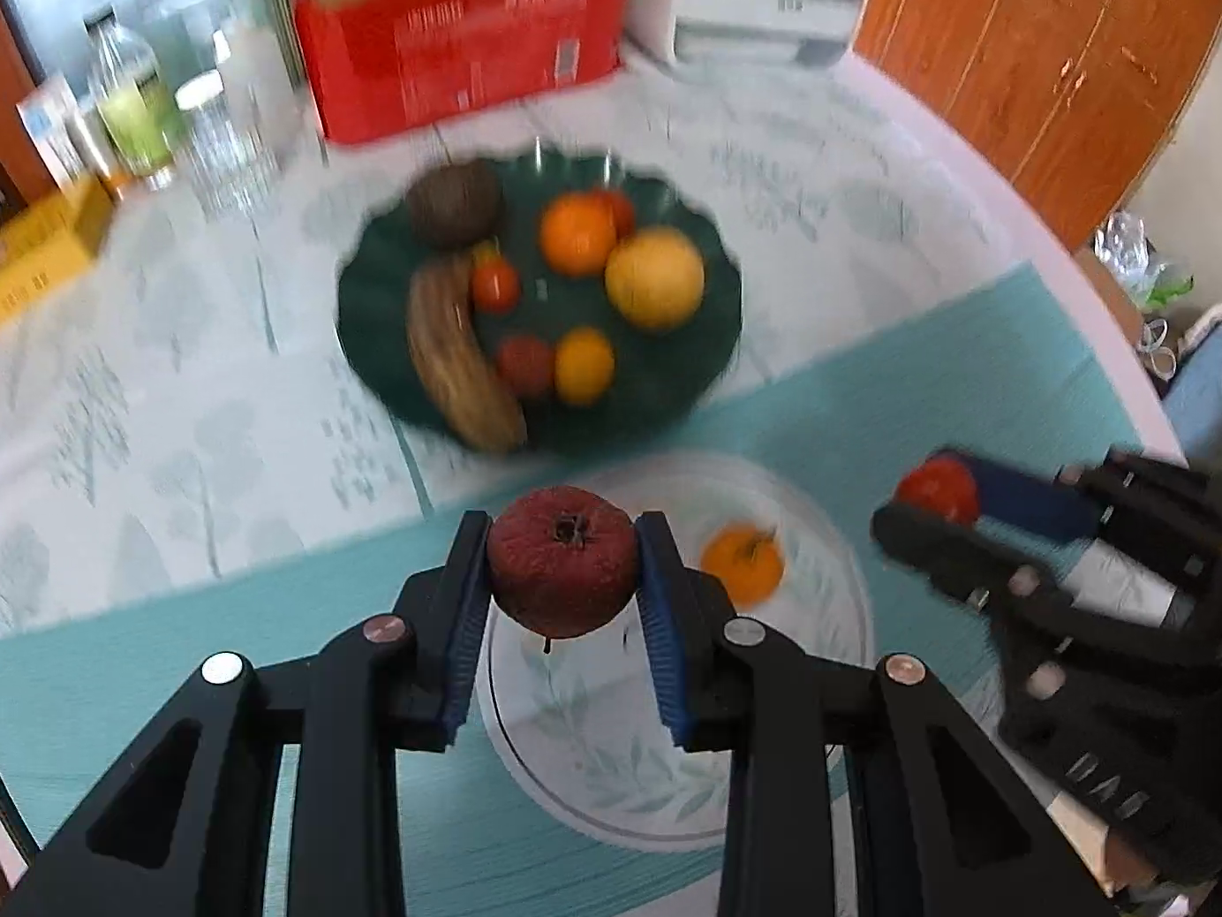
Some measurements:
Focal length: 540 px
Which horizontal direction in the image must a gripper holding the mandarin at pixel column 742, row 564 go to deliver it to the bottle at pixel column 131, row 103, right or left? left
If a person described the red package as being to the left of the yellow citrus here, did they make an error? no
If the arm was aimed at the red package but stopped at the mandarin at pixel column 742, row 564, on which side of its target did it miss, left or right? right
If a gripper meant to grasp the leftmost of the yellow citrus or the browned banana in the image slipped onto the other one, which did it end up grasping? the yellow citrus
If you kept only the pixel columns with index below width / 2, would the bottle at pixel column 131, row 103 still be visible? yes
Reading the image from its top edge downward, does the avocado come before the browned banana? yes
